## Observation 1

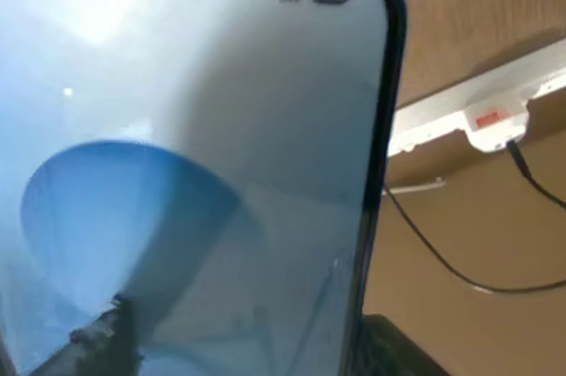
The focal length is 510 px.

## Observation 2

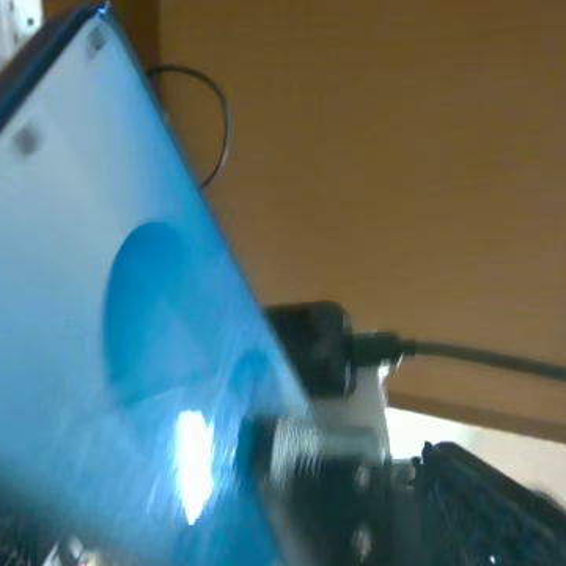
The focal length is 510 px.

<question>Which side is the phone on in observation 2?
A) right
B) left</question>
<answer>B</answer>
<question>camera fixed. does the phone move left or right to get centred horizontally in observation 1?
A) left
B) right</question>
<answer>B</answer>
